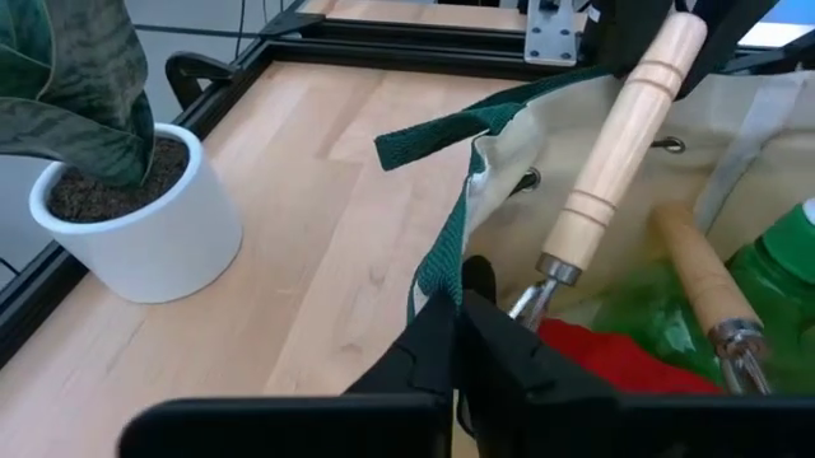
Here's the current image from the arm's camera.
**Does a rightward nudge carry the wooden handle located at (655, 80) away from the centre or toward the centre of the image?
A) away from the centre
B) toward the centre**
A)

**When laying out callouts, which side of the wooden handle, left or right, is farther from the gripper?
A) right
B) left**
A)

